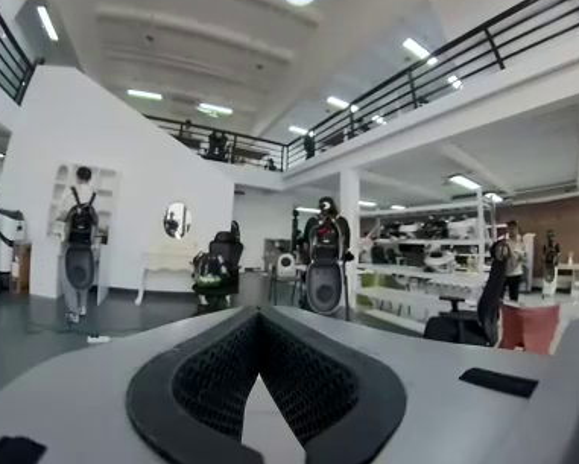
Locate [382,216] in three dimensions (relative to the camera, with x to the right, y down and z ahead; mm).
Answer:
(1546, -227, 3786)

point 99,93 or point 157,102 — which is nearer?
point 99,93

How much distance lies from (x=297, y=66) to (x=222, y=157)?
10.350 feet

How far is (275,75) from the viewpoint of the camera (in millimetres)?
5735

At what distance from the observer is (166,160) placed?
3007 mm

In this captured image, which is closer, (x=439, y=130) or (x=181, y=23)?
(x=439, y=130)

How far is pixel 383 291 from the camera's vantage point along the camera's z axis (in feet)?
11.25

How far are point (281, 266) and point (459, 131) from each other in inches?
121.27

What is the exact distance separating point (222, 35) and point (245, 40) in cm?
59.3

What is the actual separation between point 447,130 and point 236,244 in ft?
10.37

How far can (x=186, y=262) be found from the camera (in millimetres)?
3062

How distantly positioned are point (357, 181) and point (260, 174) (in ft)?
7.80

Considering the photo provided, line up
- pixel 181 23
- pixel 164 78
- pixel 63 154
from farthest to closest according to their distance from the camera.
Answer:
1. pixel 164 78
2. pixel 181 23
3. pixel 63 154

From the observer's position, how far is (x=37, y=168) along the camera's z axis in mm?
1952

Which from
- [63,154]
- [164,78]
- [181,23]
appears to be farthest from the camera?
[164,78]

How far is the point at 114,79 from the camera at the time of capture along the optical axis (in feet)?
15.94

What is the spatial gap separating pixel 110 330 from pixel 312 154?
193.53 inches

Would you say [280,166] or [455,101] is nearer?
[455,101]

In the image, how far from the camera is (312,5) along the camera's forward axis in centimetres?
355.5

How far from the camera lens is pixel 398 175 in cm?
442.4

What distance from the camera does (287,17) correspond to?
12.640 ft

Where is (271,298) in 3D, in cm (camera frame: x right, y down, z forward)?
(-28.1, 109.9, 374.9)

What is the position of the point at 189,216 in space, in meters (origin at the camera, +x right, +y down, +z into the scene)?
(-1.514, -0.206, 3.261)
